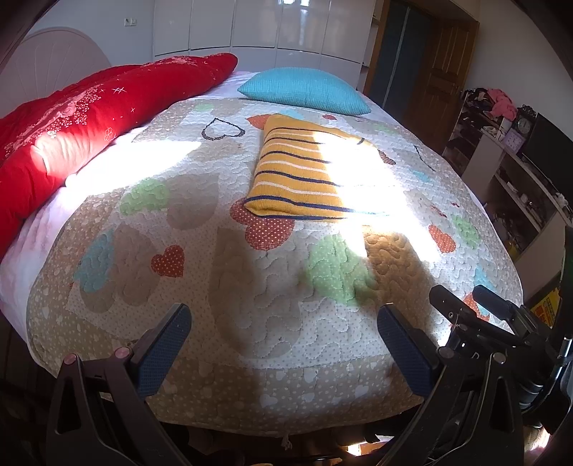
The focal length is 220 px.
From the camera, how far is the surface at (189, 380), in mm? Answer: 153 mm.
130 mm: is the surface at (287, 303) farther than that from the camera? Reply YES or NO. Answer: YES.
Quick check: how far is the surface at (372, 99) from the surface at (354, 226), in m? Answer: 3.196 m.
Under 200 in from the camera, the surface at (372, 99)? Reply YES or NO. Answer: YES.
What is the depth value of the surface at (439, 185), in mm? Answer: 418 mm.
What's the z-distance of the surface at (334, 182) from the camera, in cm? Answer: 28.5 cm.
